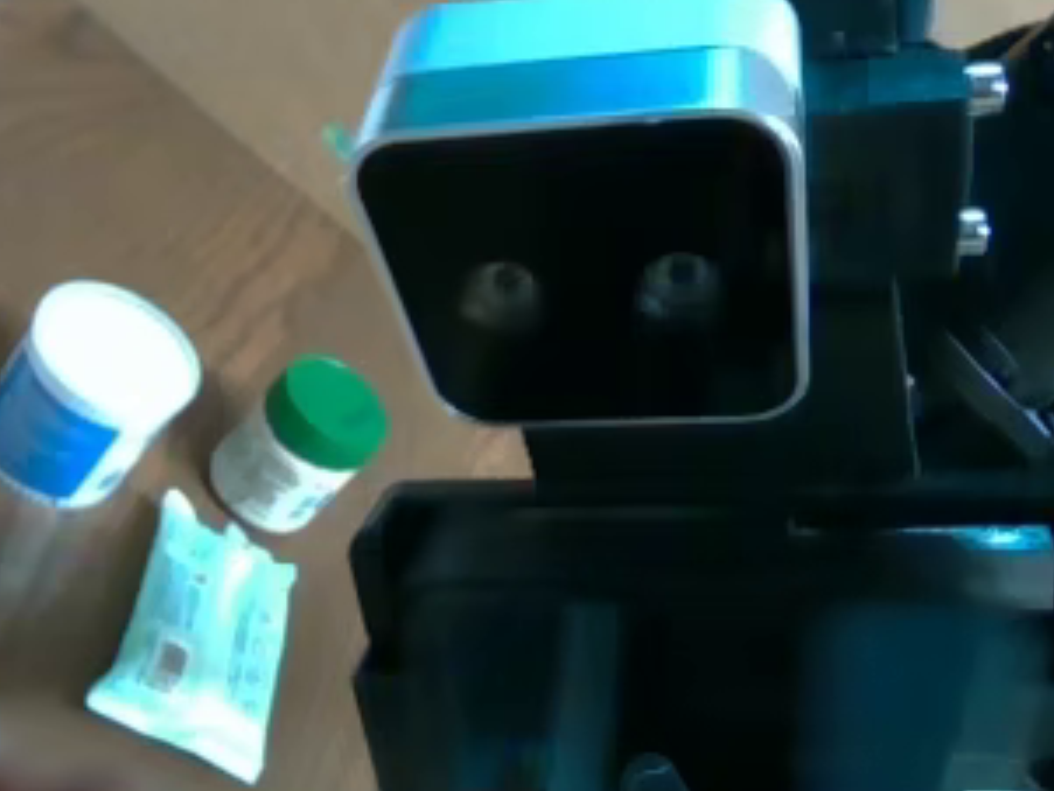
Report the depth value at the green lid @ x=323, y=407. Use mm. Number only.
609
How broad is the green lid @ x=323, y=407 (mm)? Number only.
63
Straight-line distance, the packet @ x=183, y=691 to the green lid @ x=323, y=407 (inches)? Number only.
6.6
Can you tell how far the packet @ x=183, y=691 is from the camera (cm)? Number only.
51.0
